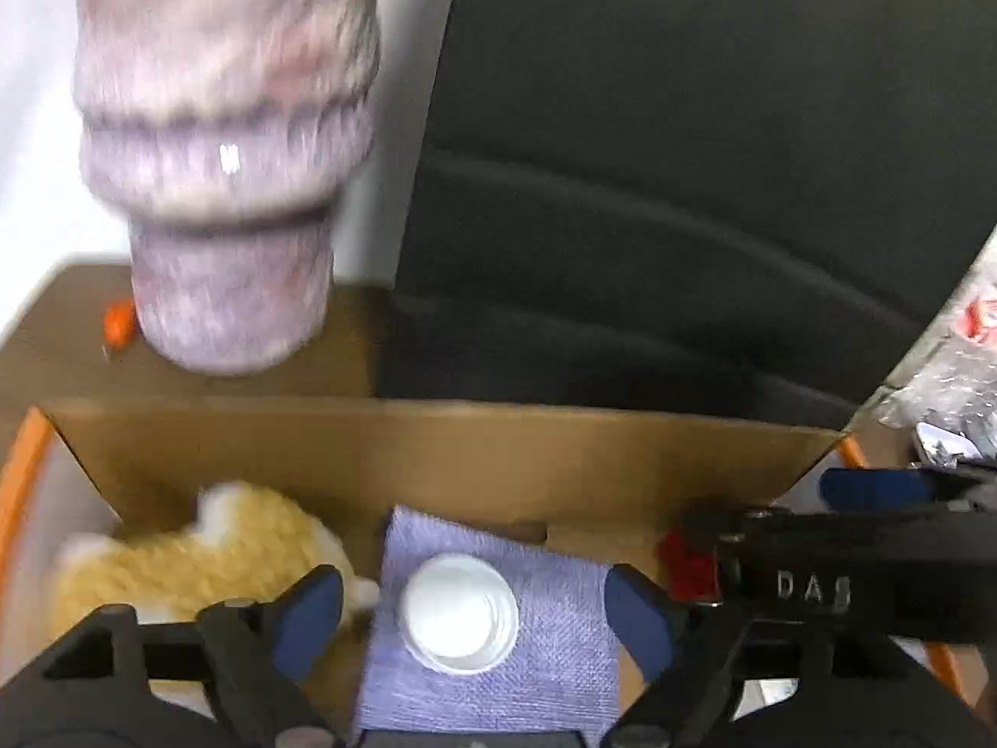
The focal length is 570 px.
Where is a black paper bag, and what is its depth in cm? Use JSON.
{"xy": [713, 174], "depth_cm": 18.9}
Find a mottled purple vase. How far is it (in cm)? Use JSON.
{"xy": [224, 149], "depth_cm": 16.6}
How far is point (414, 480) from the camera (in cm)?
20.1
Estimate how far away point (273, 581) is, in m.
0.151
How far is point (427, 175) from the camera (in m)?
0.190
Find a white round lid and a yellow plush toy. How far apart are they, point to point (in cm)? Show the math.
White round lid: at (460, 614), depth ≈ 18.5 cm
Yellow plush toy: at (192, 564), depth ≈ 14.3 cm
Gap in the image plane ≈ 7.8 cm
Depth gap = 18.5 - 14.3 = 4.2 cm
Straight-line distance = √(gap in the image plane² + depth gap²) = √(7.8² + 4.2²) = 8.9 cm
